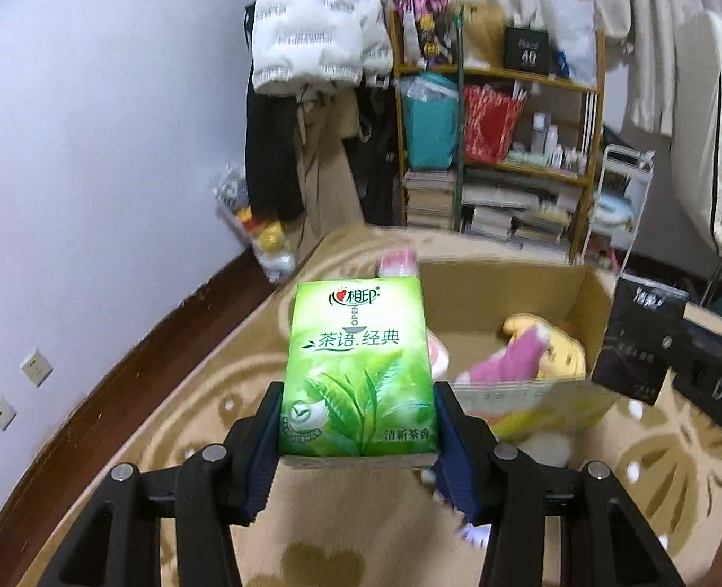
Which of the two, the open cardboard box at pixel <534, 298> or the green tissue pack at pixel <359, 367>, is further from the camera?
the open cardboard box
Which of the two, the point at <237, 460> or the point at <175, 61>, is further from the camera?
the point at <175, 61>
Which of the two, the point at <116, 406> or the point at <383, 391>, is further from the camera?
the point at <116, 406>
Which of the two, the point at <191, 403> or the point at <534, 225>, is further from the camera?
the point at <534, 225>
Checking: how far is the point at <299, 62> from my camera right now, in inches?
roughly 25.3 inches
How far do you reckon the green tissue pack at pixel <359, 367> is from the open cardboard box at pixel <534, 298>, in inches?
roughly 11.9 inches
